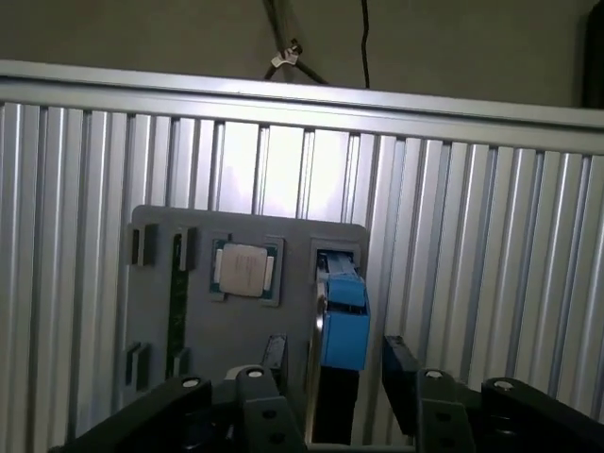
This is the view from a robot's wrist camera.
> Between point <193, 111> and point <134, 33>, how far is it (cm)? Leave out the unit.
99
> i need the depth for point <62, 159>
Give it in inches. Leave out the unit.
13
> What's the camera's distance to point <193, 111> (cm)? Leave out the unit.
32
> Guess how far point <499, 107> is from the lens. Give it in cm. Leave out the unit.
32
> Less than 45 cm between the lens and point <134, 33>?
No.
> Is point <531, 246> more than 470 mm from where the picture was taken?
No.
